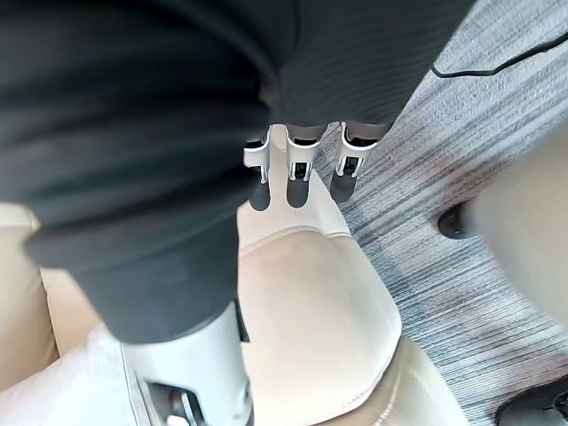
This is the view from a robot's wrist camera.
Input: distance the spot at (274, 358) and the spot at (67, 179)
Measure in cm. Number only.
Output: 30
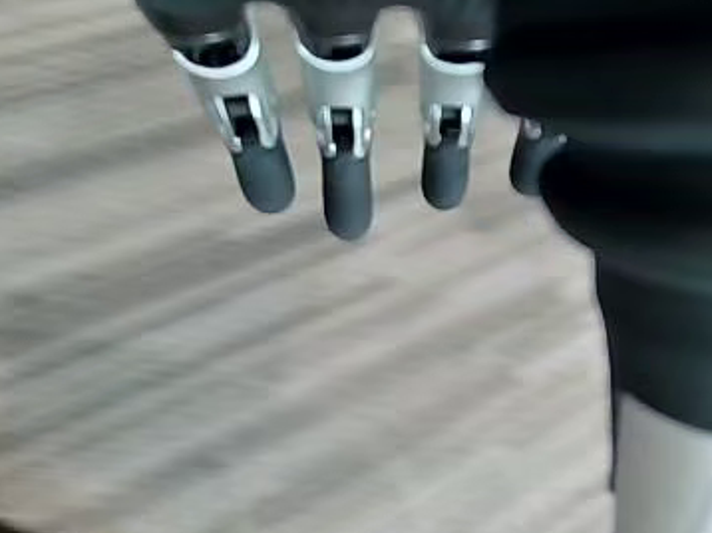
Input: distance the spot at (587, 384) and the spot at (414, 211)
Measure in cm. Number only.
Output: 28
